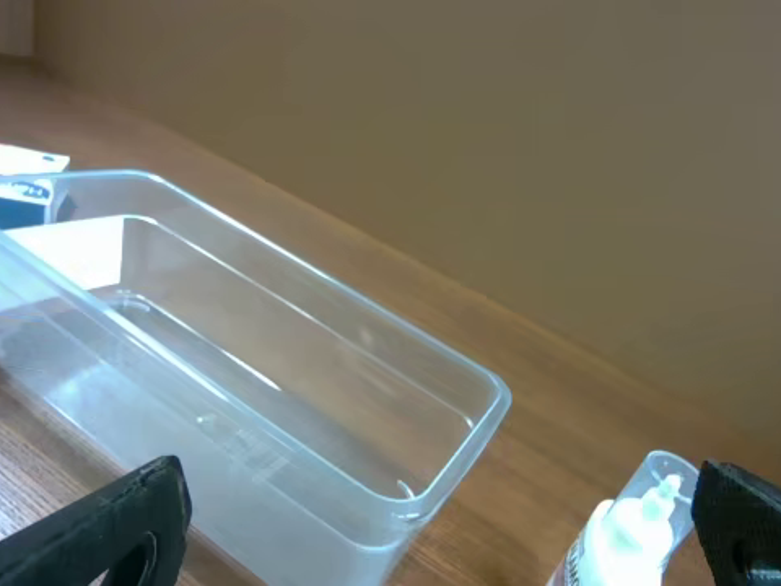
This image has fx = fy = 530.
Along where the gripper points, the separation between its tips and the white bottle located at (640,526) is 0.088 m.
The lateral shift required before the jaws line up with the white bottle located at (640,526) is 0.077 m to the right.
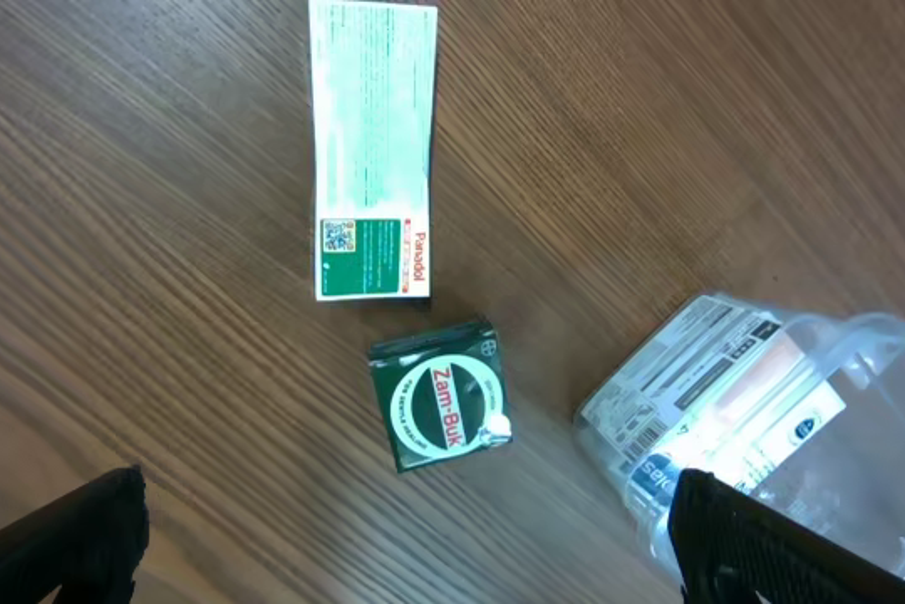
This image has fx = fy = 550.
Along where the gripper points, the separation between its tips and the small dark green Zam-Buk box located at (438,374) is 0.144 m.
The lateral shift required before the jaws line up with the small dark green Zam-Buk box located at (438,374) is 0.012 m to the right.
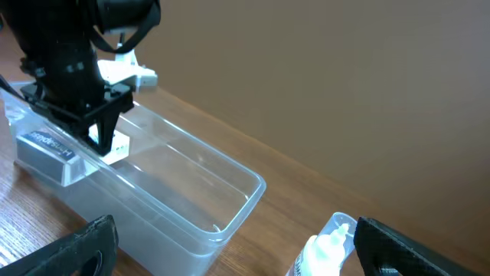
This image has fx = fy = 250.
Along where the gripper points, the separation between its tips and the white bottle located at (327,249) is 0.088 m.
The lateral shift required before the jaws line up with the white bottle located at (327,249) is 0.075 m to the right.
